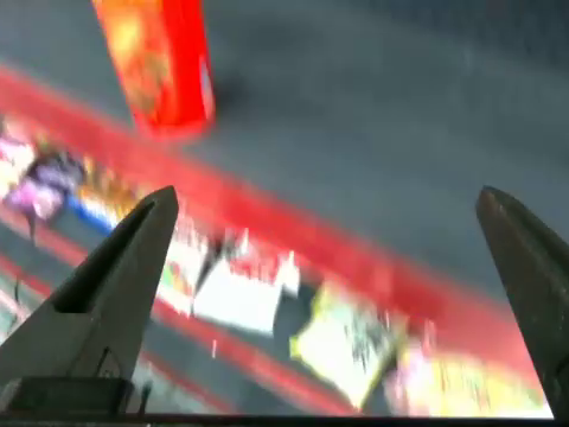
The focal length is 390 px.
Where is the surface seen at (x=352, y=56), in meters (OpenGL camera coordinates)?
(0.068, 0.154, -0.380)

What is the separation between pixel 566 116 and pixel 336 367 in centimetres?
44.4

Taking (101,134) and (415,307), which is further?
(101,134)

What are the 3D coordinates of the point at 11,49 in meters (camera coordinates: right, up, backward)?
(-0.242, 0.146, -0.352)

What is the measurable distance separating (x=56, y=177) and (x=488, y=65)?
773mm

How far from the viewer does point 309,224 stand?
0.838 feet

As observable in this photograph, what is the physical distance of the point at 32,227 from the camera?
750 mm

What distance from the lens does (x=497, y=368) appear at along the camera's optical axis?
238mm

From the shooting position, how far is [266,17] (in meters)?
0.422

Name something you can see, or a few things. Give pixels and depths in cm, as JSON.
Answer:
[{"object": "red can", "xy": [154, 59], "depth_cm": 23.4}]

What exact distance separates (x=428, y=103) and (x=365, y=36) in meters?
0.115

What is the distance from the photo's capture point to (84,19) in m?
0.395

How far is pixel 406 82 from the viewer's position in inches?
14.15

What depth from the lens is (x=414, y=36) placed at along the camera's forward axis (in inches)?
15.93

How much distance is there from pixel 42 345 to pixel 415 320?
8.75 inches

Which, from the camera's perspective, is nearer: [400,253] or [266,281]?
[400,253]

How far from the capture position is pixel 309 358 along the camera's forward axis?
60.2cm

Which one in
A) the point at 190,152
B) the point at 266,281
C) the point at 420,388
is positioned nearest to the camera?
the point at 190,152
